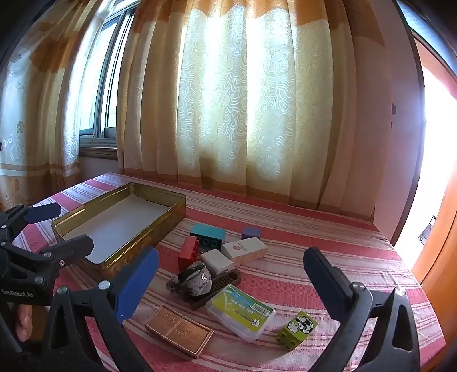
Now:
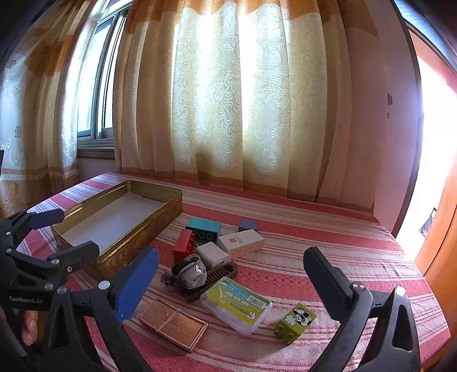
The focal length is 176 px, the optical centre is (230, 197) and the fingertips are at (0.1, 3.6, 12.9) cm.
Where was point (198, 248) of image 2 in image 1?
[203, 255]
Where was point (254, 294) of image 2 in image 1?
[258, 302]
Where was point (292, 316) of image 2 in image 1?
[294, 324]
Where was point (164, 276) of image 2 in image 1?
[169, 283]
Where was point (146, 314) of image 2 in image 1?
[152, 321]
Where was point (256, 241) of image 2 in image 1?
[260, 248]
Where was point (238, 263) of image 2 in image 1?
[242, 270]
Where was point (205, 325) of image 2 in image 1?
[211, 332]
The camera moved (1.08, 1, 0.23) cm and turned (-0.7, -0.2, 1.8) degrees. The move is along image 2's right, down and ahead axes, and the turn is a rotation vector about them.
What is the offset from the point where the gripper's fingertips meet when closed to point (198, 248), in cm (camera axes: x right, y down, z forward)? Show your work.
In image 1: (203, 255)
Lens distortion: small
With the camera's turn undone = (203, 255) rotated by (0.7, 0.2, -1.8) degrees = (206, 253)
Disparity in x = 206 - 198 = 8 px, too small to triangulate
Estimated depth ≈ 27.7 cm
Right of the camera ≈ -5.2 cm
Down from the camera ≈ 8.4 cm
Offset = (right, down, depth) - fingertips = (-5.2, 8.4, 27.7) - (0.1, 3.6, 12.9) = (-5.3, 4.8, 14.8) cm
Would closing now pinch that exact spot? no
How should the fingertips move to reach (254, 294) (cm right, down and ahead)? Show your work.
In image 1: (258, 302)
Lens distortion: too large to triangulate
Estimated depth ≈ 19.4 cm
Right of the camera ≈ 3.0 cm
Down from the camera ≈ 12.2 cm
Offset = (right, down, depth) - fingertips = (3.0, 12.2, 19.4) - (0.1, 3.6, 12.9) = (2.9, 8.6, 6.5) cm
Would closing now pinch that exact spot? no
